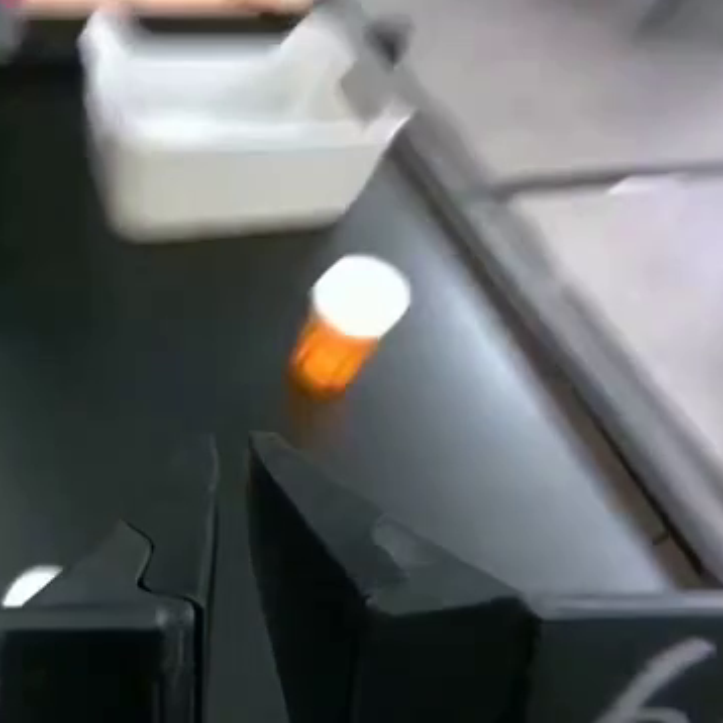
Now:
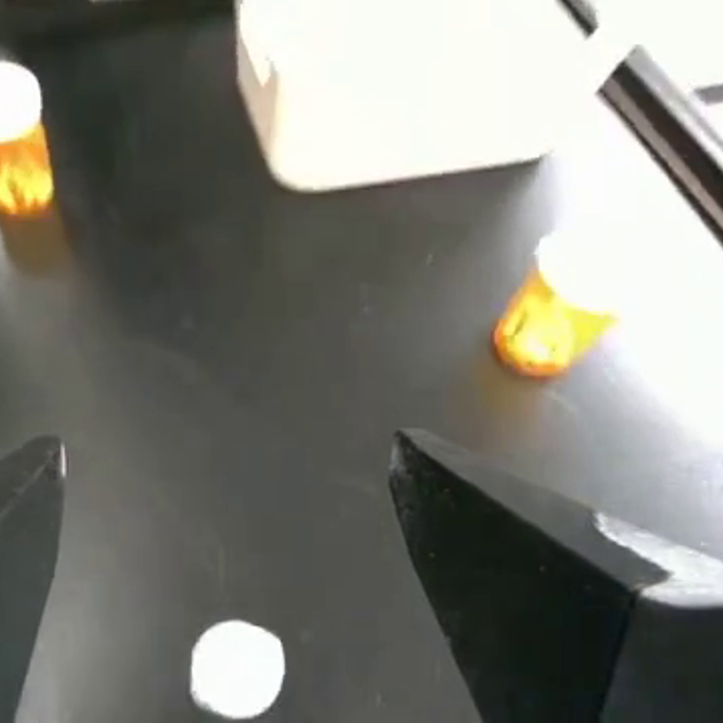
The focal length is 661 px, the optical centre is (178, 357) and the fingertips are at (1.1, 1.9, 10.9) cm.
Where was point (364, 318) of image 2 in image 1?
[192, 348]
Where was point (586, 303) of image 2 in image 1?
[351, 330]
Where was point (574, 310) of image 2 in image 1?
[343, 335]
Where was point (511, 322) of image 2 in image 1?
[303, 349]
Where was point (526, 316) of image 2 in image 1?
[313, 344]
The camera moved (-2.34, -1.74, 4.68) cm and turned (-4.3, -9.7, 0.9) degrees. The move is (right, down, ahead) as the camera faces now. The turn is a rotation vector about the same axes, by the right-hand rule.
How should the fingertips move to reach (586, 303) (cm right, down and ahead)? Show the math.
In image 1: (351, 330)
Lens distortion: small
Corrected for the turn = (351, 330) rotated by (4.3, 9.7, -0.9) degrees = (478, 273)
Parallax in x = 478 - 586 = -108 px
Pixels from centre = 478 - 178 = 300 px
Depth = (focal length * move right - pixels from centre * move ahead) / parallax = (661 * (-2.34) - 300 * 4.68) / (-108) = (-1546.74 - 1404) / (-108) = -2950.74 / (-108) = 27.3 cm
Right of the camera: about 17.0 cm
Down from the camera: about -2.2 cm
From the fingertips = (right, down, depth) - fingertips = (17.0, -2.2, 27.3) - (1.1, 1.9, 10.9) = (15.9, -4.1, 16.4) cm
If I closed now, would that point be between the fingertips? no
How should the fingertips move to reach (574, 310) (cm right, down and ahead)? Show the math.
In image 1: (343, 335)
Lens distortion: small
Corrected for the turn = (343, 335) rotated by (4.3, 9.7, -0.9) degrees = (469, 278)
Parallax in x = 469 - 574 = -105 px
Pixels from centre = 469 - 178 = 291 px
Depth = (focal length * move right - pixels from centre * move ahead) / parallax = (661 * (-2.34) - 291 * 4.68) / (-105) = (-1546.74 - 1361.88) / (-105) = -2908.62 / (-105) = 27.7 cm
Right of the camera: about 16.8 cm
Down from the camera: about -2.0 cm
From the fingertips = (right, down, depth) - fingertips = (16.8, -2.0, 27.7) - (1.1, 1.9, 10.9) = (15.7, -3.9, 16.8) cm
If I closed now, would that point be between the fingertips? no
